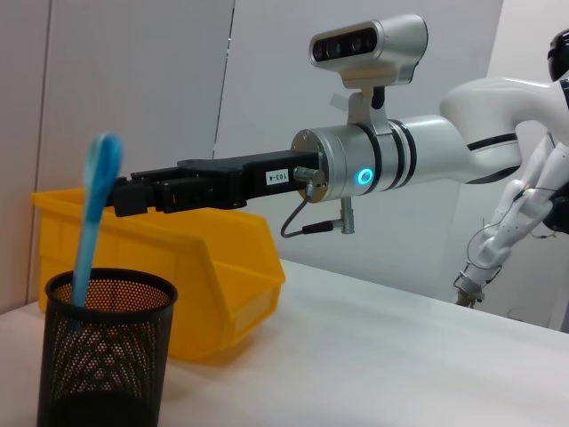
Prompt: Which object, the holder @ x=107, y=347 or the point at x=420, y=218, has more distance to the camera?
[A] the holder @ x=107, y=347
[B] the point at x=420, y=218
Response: [B] the point at x=420, y=218

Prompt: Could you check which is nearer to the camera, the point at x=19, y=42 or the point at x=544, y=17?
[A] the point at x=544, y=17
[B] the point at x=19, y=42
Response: [B] the point at x=19, y=42

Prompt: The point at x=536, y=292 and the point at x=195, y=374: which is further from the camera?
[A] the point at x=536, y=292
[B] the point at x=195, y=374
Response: [A] the point at x=536, y=292

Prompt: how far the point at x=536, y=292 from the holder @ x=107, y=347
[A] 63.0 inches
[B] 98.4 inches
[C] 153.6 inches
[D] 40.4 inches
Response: [B] 98.4 inches

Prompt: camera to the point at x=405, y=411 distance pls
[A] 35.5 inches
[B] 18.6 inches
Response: [B] 18.6 inches

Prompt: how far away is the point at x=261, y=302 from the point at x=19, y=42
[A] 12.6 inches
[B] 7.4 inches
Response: [A] 12.6 inches

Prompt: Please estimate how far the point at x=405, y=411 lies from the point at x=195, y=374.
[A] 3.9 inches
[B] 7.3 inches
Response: [B] 7.3 inches

